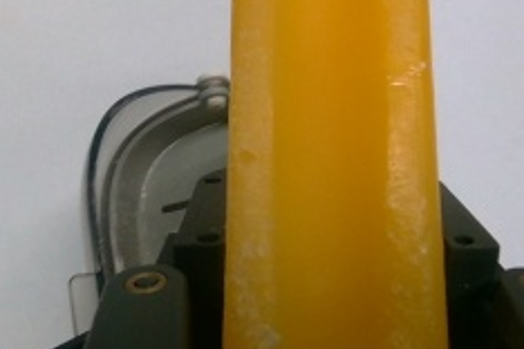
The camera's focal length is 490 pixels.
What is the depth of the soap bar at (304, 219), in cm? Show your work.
Physical span ≈ 3.3 cm
Opposite edges: (227, 219), (440, 219)
Span in the image = 440 − 227 = 213 px
Distance from the camera = focal length × physical span ÷ span in the image = 490 × 3.3 ÷ 213 = 7.6 cm
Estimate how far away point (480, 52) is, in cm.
21.8
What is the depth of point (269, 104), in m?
0.076
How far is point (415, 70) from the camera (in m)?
0.078
